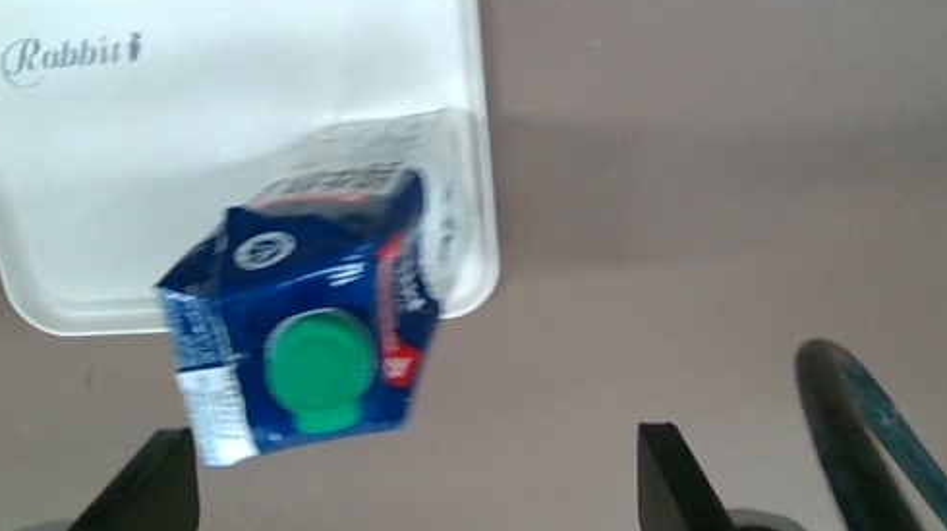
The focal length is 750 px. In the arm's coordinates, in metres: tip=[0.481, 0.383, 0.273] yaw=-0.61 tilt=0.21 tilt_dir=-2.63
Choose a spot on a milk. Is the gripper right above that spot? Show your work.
Milk: at (308, 327)
Spot straight below the gripper: (486, 129)
Error right in the picture ~ -0.043 m
Error up in the picture ~ -0.009 m
Picture right, in the arm's axes = (cos(yaw), sin(yaw)) = (cos(-0.61), sin(-0.61)) = (0.820, -0.573)
Picture up, in the arm's axes = (-sin(yaw), cos(yaw)) = (0.573, 0.820)
Move = error right * picture right + error up * picture up = -0.043 * (0.820, -0.573) + (-0.009) * (0.573, 0.820) = (-0.040, 0.017) m
New position = tip + move = (0.481, 0.383) + (-0.040, 0.017) = (0.441, 0.400) m
Length of the move = sqrt((-0.040)**2 + 0.017**2) = 0.043 m
Lined up (within 0.02 m)? 0.043 >= 0.02, so no
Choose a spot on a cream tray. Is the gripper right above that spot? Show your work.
Cream tray: at (134, 143)
Spot straight below the gripper: (486, 129)
Error right in the picture ~ -0.204 m
Error up in the picture ~ -0.011 m
Picture right, in the arm's axes = (cos(yaw), sin(yaw)) = (cos(-0.61), sin(-0.61)) = (0.820, -0.573)
Picture up, in the arm's axes = (-sin(yaw), cos(yaw)) = (0.573, 0.820)
Move = error right * picture right + error up * picture up = -0.204 * (0.820, -0.573) + (-0.011) * (0.573, 0.820) = (-0.174, 0.108) m
New position = tip + move = (0.481, 0.383) + (-0.174, 0.108) = (0.307, 0.491) m
Length of the move = sqrt((-0.174)**2 + 0.108**2) = 0.205 m
Lined up (within 0.02 m)? 0.205 >= 0.02, so no
